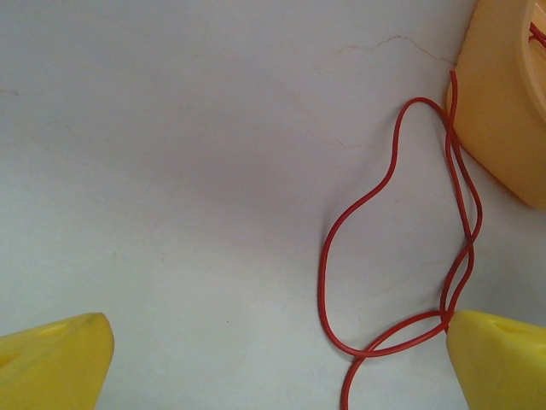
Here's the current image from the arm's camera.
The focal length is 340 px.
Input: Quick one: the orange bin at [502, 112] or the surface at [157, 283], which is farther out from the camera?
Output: The orange bin at [502, 112]
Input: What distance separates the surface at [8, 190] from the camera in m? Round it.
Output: About 0.13 metres
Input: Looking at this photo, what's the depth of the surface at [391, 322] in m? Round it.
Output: About 0.19 metres
